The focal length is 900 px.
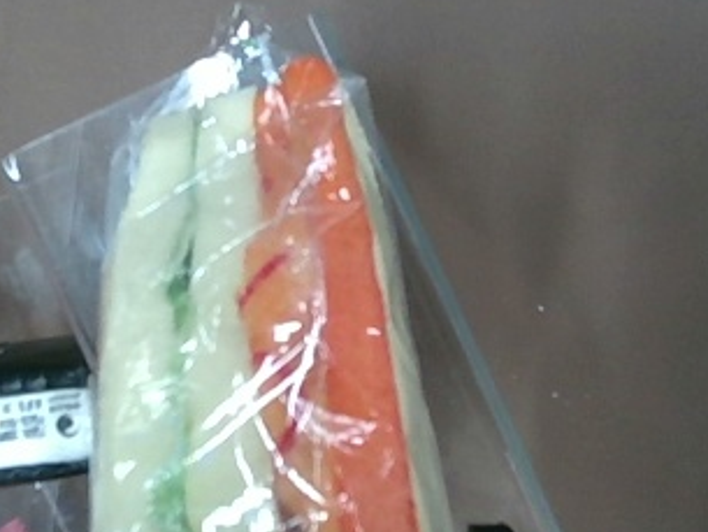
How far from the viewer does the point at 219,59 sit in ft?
0.616

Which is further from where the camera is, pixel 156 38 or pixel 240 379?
pixel 156 38

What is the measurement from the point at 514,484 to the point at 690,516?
0.066 m

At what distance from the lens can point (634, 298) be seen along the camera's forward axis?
341 millimetres

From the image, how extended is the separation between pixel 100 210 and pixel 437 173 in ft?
0.504

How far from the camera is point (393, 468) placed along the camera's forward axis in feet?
0.424

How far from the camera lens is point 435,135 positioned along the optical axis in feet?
1.100

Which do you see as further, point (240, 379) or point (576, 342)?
point (576, 342)

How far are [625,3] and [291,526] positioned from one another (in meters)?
0.265

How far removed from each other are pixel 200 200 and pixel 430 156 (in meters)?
0.184

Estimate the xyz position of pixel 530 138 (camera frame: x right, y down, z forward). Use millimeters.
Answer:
(65, -47, 335)

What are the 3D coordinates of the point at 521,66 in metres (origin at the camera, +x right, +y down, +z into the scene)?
(0.061, -0.074, 0.332)

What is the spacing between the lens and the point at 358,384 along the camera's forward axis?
135mm

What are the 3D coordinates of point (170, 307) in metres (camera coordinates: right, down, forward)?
(-0.031, 0.007, 0.150)

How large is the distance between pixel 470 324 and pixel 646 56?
0.383 ft

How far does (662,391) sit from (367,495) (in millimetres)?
246

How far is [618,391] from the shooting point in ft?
1.132

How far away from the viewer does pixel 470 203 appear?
0.338 m

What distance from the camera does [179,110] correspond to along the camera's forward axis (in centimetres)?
18.1

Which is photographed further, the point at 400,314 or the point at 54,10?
the point at 54,10

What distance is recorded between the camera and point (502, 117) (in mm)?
334
